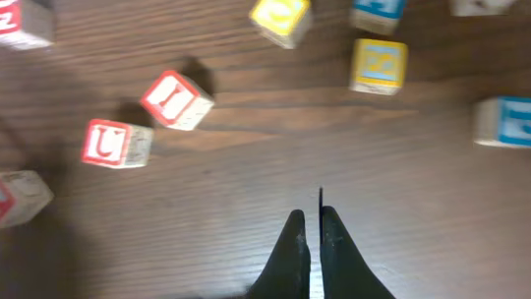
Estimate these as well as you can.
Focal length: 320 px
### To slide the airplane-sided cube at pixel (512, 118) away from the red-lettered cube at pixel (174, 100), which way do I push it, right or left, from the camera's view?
right

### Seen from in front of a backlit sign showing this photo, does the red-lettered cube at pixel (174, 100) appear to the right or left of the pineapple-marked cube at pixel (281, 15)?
left

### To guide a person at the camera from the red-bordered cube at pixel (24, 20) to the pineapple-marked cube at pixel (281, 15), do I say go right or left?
right

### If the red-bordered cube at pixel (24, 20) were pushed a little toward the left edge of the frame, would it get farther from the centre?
yes

